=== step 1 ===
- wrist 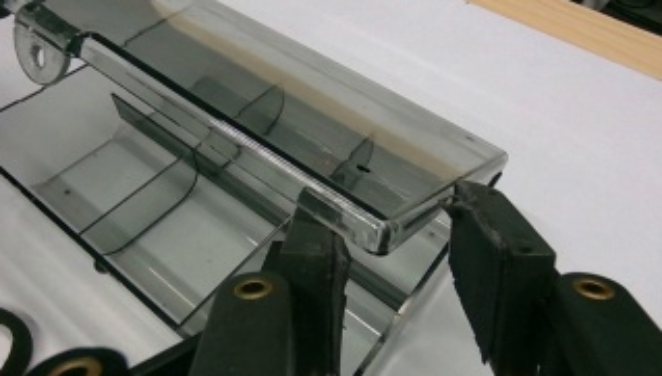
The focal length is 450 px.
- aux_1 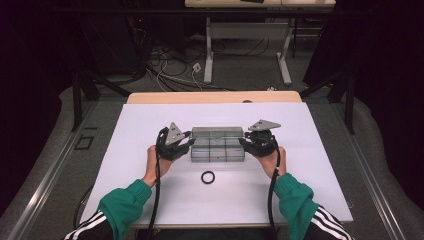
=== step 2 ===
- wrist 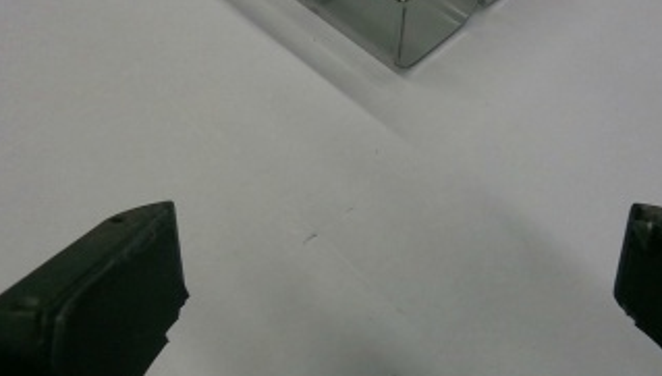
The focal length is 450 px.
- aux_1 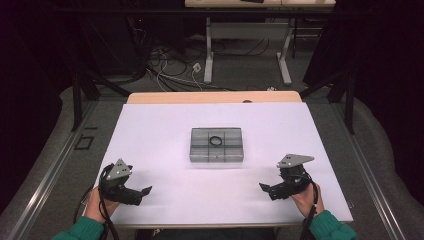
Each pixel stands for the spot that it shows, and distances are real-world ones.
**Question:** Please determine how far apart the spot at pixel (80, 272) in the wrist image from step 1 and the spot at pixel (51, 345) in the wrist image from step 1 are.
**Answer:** Around 31 mm

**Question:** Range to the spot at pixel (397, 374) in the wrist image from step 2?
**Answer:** Around 149 mm

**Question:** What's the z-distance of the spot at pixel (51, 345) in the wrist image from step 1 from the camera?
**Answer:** Around 183 mm

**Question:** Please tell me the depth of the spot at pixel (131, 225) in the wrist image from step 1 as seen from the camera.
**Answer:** Around 206 mm

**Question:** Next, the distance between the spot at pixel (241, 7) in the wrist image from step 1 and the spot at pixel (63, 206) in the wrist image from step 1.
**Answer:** Around 183 mm

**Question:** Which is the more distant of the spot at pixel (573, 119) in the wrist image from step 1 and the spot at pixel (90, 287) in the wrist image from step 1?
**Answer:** The spot at pixel (573, 119) in the wrist image from step 1

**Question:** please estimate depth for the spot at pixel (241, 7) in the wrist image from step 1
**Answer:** Around 325 mm

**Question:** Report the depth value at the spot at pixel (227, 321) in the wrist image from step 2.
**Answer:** Around 161 mm

